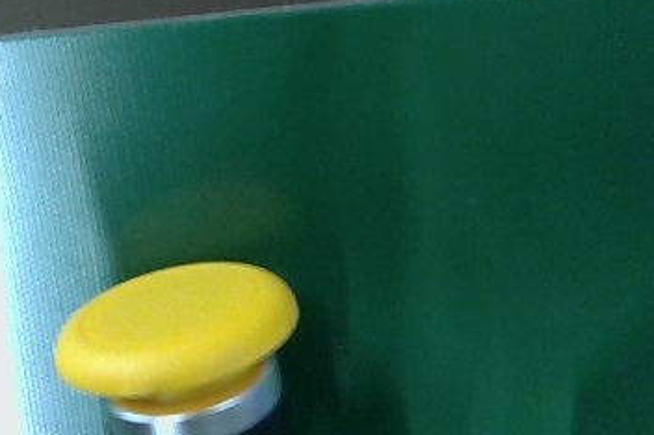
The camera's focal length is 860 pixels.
For this image, determine the depth of the yellow button seen at (x=177, y=335). In centimeters, please. 13.2
How long is the yellow button seen at (x=177, y=335)? In centimeters, please. 3.9
